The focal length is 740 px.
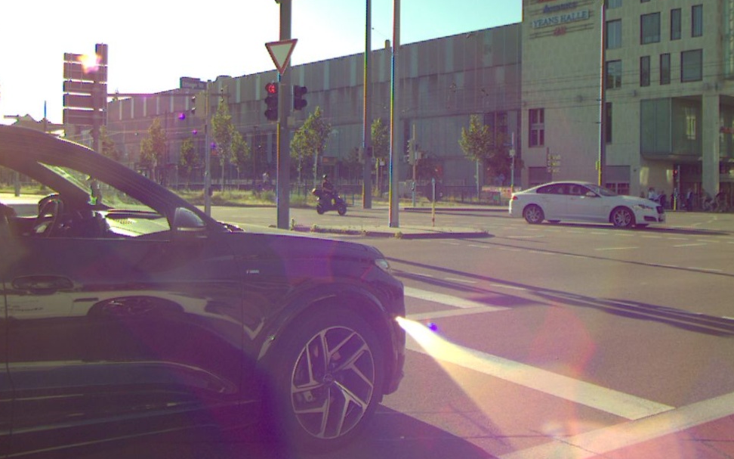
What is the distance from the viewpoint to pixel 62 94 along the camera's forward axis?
30487mm

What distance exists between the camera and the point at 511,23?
7699cm

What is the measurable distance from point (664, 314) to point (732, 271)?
4.93 metres

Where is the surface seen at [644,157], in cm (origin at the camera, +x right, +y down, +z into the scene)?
(2395, -627, 7004)

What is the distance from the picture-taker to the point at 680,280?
1133 centimetres

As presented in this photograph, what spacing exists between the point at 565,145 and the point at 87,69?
171 ft

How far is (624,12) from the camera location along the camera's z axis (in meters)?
68.9

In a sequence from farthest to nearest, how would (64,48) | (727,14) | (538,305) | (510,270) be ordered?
(727,14) → (64,48) → (510,270) → (538,305)

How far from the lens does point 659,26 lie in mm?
66919

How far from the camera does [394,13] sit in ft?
64.8

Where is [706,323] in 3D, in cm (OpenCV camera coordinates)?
(331, 86, 816)

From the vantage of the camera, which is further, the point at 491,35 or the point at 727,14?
the point at 491,35

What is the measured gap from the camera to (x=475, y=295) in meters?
9.26

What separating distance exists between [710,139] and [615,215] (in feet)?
147

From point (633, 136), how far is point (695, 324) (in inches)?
2541

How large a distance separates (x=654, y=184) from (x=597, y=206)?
49541mm

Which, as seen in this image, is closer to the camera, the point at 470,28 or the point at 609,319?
the point at 609,319

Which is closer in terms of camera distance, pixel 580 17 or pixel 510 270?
pixel 510 270

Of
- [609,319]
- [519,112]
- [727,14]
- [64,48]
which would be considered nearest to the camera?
[609,319]

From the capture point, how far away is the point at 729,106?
74198mm

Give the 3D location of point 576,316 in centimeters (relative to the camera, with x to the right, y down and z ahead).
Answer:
(211, 83, 821)

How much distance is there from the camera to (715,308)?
906 cm

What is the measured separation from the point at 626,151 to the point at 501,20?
18.5 metres
